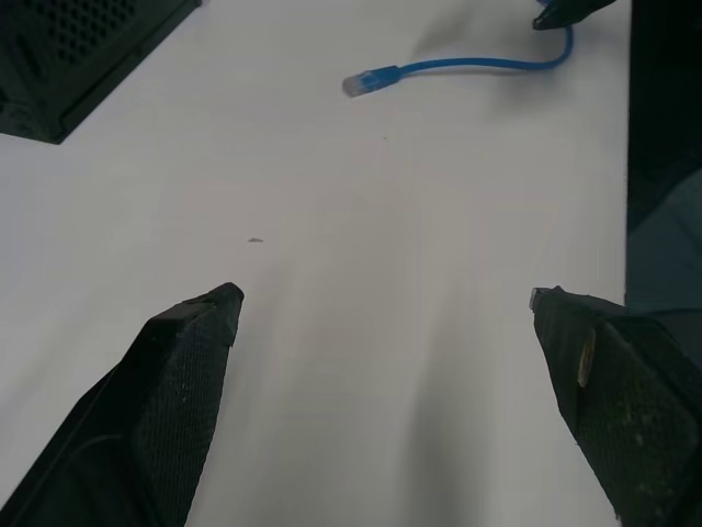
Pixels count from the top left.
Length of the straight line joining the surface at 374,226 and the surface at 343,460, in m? 0.106 m
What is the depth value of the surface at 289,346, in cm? 16.7 cm
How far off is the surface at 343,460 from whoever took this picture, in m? 0.145 m
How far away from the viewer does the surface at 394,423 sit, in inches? 6.1 in
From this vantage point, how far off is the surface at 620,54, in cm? 34.0 cm
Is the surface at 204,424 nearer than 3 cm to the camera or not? No
